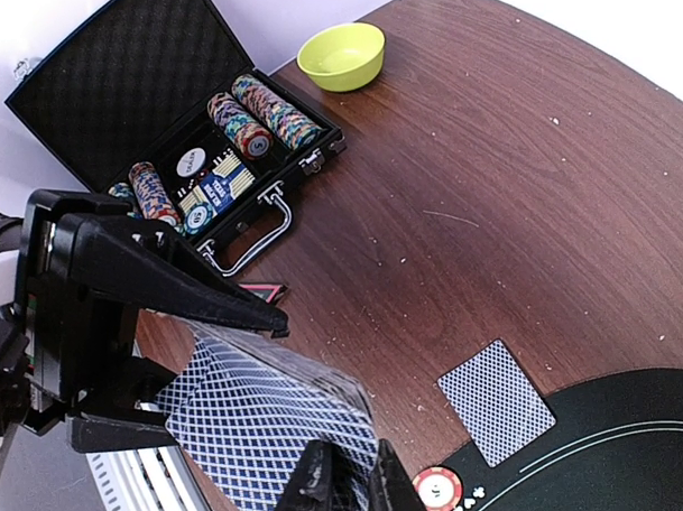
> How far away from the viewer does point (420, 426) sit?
0.279 m.
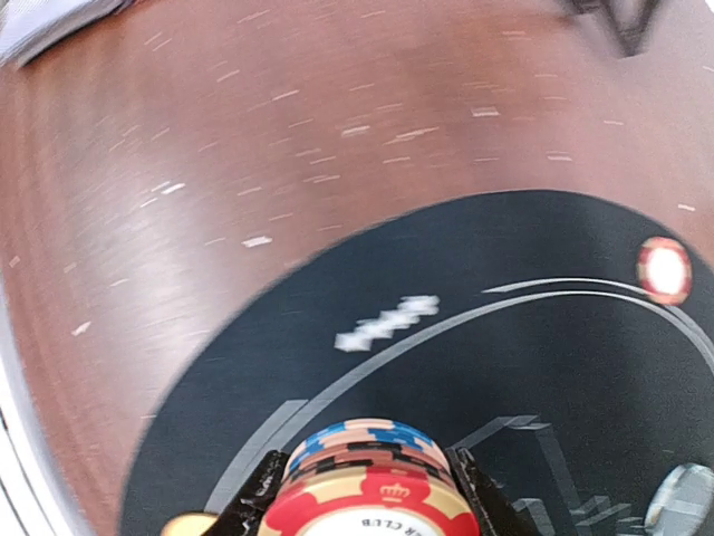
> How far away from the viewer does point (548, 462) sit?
0.158 m.
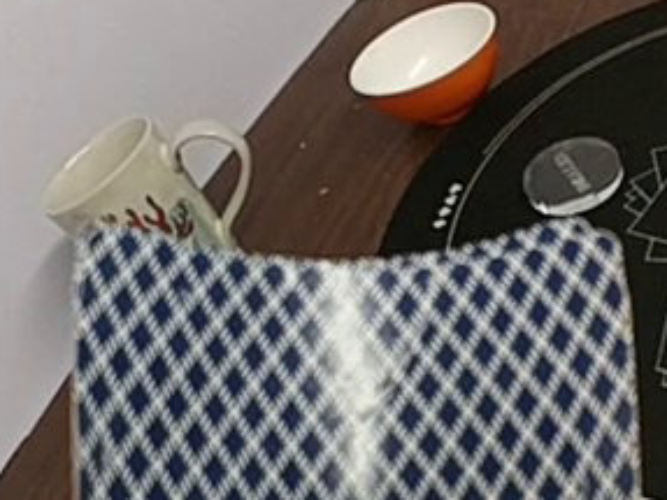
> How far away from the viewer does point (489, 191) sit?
0.492 m.
